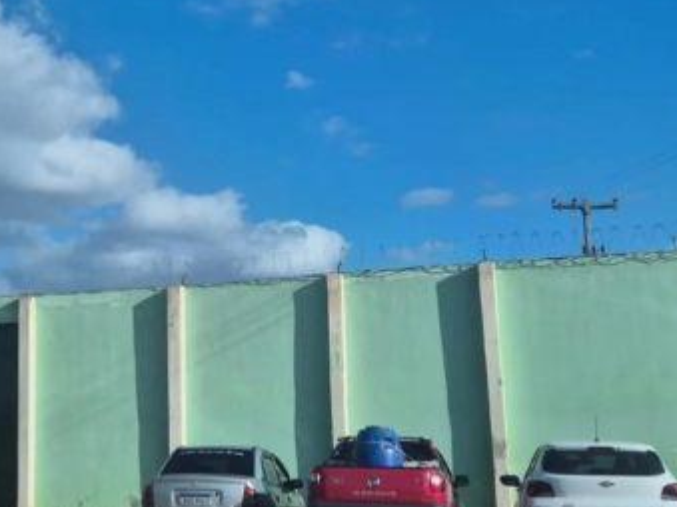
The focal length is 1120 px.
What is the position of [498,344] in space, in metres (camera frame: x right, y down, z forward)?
(2.35, 1.34, 16.88)

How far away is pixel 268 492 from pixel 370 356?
390 cm

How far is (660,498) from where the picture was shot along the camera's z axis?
12056mm

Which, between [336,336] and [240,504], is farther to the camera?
[336,336]

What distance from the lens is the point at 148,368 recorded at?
717 inches

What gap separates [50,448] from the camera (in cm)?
1832

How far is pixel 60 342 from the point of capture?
735 inches

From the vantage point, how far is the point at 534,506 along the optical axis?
40.4 feet

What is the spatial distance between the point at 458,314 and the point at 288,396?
9.62ft

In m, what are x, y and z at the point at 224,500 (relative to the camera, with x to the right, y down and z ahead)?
(-1.36, 2.94, 13.40)

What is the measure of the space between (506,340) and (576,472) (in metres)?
4.62

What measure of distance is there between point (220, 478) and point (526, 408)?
5.33 metres

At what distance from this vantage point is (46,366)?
61.2 ft

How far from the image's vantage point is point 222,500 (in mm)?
13399

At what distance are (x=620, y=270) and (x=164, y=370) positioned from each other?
23.7ft

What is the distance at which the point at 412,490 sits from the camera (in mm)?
12442

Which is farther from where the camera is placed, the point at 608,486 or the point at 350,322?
the point at 350,322

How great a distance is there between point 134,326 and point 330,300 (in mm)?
3413

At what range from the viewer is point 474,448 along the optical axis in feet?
55.5

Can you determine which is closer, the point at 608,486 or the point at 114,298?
the point at 608,486

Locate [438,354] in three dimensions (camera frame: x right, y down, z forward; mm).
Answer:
(1498, 1525, 17211)
